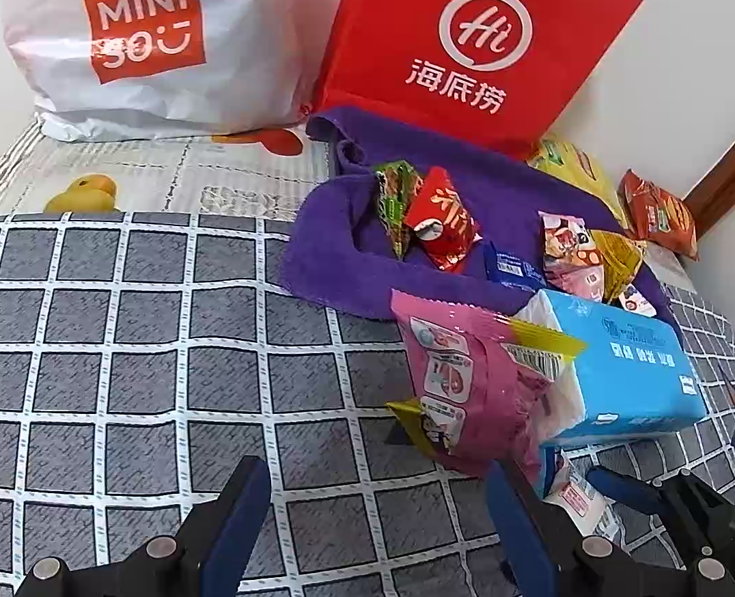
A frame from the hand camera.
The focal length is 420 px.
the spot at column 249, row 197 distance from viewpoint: 0.293 meters
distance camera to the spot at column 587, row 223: 0.434 meters
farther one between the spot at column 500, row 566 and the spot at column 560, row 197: the spot at column 560, row 197
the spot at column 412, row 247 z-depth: 0.298 meters
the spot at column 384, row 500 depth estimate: 0.183 meters
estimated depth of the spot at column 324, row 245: 0.231 meters
